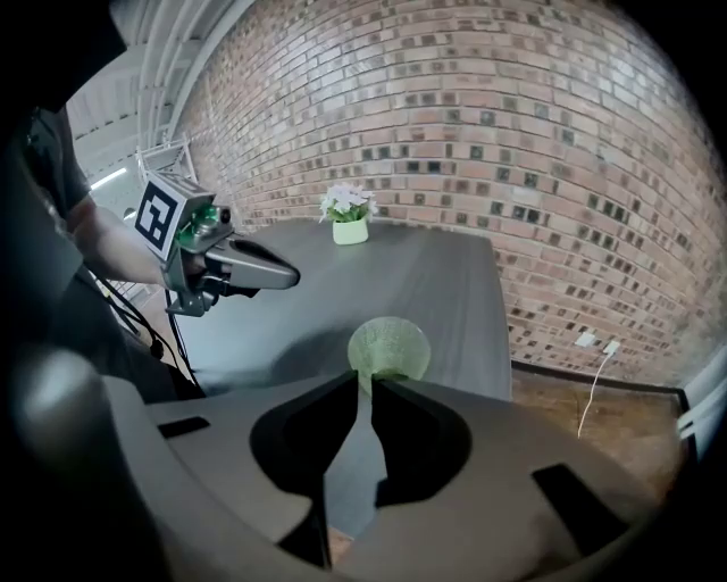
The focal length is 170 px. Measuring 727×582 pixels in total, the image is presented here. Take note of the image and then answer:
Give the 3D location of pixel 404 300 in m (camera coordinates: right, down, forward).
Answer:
(0.085, 0.029, 0.346)

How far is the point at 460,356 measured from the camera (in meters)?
0.235

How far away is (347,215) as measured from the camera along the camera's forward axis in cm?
54.1

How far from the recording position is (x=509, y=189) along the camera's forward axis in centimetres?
42.9

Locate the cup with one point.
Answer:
(389, 348)

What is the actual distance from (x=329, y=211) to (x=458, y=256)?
1.398 feet

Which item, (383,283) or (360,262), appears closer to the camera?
(383,283)

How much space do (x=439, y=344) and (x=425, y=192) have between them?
57.4 centimetres

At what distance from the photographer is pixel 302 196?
878mm

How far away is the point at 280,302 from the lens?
37.6 cm

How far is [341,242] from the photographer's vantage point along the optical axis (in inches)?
23.36

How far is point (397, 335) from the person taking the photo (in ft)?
0.618

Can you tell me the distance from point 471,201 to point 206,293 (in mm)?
752

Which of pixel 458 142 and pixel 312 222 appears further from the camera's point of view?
pixel 312 222

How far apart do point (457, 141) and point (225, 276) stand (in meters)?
0.714

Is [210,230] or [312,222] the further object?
[312,222]

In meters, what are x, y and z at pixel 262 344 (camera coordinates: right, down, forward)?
(-0.188, 0.109, 0.285)

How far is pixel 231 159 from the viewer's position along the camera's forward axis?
0.963m
